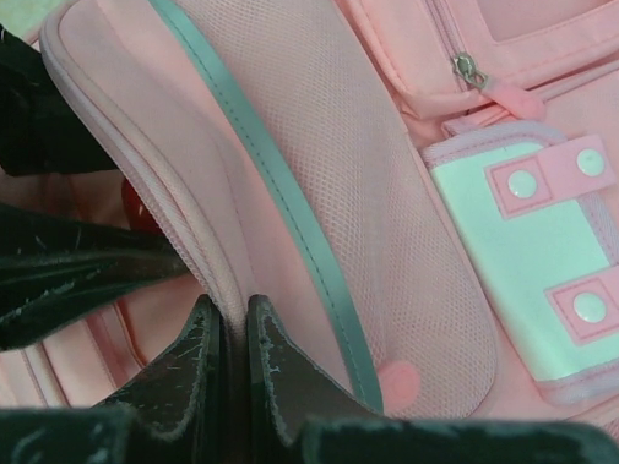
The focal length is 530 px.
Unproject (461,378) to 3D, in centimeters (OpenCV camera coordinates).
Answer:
(5.6, 5.5, 20.5)

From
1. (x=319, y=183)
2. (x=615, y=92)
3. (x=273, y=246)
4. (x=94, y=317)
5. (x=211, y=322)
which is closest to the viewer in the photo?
(x=211, y=322)

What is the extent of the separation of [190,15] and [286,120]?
0.171 ft

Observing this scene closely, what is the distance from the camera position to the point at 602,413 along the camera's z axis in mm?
218

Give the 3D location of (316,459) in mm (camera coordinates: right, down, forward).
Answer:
(0, 14, 33)

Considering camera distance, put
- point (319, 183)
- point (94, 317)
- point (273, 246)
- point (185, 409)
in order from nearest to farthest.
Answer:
point (185, 409), point (273, 246), point (319, 183), point (94, 317)

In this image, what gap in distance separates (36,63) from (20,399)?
0.472ft

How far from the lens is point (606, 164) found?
248mm

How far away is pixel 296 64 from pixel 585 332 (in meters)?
0.16

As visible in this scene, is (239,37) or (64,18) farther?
(239,37)

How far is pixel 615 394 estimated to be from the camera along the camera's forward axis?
22.1cm

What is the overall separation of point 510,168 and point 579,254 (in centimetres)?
4.6

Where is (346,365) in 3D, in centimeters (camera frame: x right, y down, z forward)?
(1.0, 3.9, 15.7)

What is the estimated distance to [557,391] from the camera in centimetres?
21.8

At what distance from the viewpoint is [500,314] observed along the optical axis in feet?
0.74

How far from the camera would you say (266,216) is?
15.8 centimetres

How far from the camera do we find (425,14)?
248 millimetres

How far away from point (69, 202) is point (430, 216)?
0.502ft

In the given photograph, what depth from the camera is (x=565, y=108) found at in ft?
0.84

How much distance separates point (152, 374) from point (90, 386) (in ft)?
0.46

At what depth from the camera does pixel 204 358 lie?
3.73 inches

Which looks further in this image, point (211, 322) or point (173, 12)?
point (173, 12)
